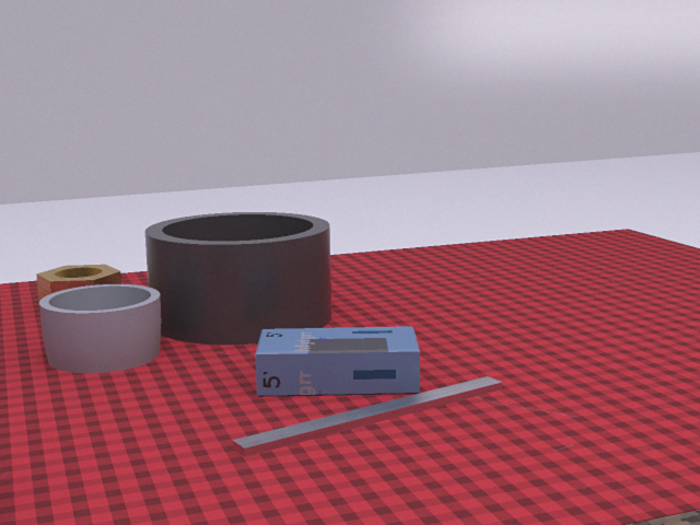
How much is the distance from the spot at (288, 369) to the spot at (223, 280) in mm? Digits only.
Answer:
82
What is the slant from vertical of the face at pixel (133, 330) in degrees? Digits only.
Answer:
2
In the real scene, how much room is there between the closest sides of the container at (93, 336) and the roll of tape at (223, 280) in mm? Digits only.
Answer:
10
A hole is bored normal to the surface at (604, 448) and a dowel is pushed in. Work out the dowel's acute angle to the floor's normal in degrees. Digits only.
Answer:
0
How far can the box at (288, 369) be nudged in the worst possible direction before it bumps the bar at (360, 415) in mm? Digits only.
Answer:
6
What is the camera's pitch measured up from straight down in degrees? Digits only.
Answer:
78
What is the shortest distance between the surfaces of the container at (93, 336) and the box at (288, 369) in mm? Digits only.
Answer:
52
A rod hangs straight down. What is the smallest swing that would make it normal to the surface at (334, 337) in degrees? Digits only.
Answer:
0
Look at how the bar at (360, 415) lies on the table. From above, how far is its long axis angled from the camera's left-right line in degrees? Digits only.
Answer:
33
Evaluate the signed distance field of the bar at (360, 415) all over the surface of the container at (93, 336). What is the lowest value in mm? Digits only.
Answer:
105
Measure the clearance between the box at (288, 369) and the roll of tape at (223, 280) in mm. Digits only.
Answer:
40
